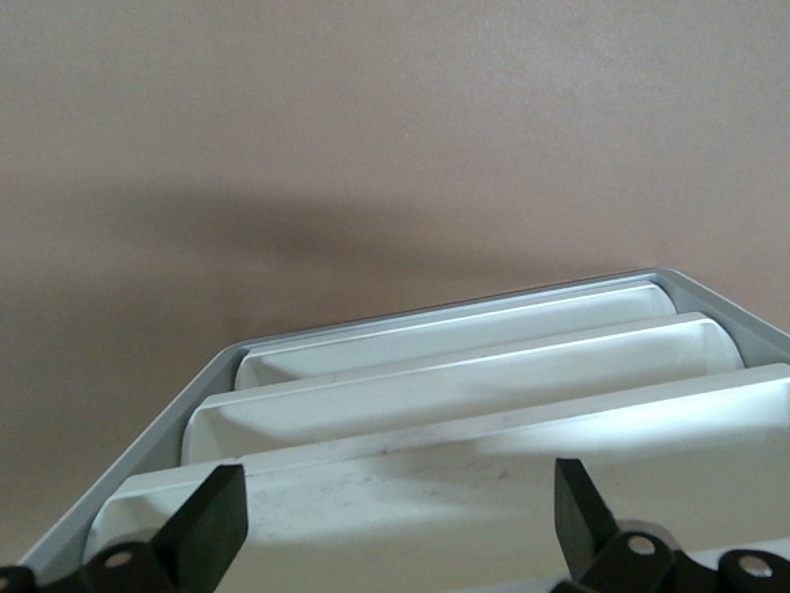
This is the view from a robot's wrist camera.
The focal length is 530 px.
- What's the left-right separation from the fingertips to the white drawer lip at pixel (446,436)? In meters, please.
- Right by 0.014 m
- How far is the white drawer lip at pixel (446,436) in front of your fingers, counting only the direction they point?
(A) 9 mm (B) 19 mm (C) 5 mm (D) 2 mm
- (B)
